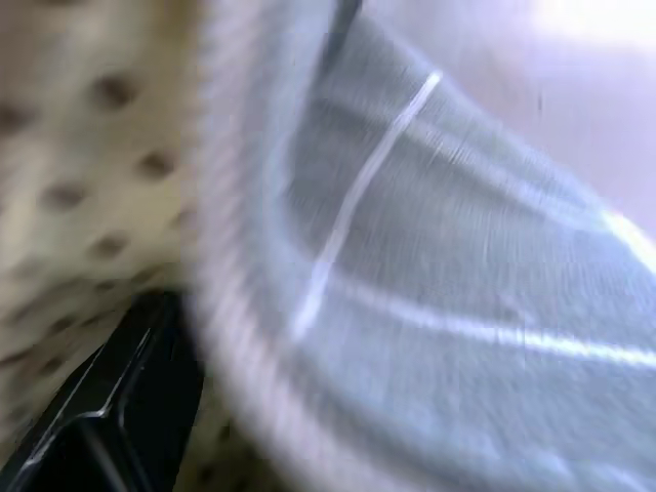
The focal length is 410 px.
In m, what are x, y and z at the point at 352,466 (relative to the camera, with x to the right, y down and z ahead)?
(0.005, 0.037, 0.066)

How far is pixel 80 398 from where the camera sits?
5.8 cm

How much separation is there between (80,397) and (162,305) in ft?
0.062

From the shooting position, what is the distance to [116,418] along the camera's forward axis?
0.188ft

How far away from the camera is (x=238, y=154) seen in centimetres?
7.3

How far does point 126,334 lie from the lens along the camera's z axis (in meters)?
0.067

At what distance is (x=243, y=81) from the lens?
0.226ft

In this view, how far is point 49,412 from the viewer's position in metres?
0.058

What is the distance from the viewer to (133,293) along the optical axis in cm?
7.5

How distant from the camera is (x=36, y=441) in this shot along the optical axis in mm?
57

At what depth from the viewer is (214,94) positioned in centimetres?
6.5

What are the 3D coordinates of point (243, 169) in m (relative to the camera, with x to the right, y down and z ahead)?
(-0.015, -0.014, 0.075)

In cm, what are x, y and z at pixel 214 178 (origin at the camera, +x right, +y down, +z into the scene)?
(-1.9, -1.2, 7.1)

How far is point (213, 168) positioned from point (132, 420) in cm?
4.2
